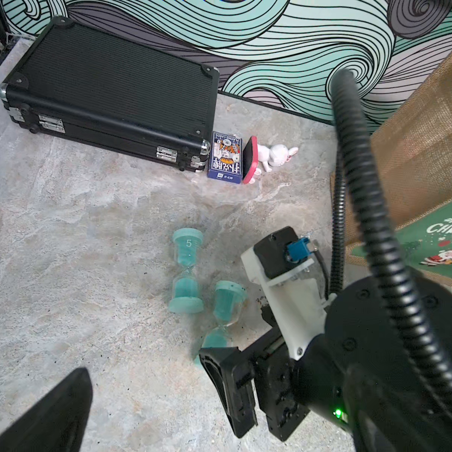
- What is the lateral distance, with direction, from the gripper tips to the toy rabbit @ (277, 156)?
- right: 110 mm
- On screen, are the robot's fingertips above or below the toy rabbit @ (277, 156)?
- below
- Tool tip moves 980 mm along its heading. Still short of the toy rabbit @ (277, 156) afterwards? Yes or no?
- no
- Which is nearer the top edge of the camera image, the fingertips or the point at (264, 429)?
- the fingertips
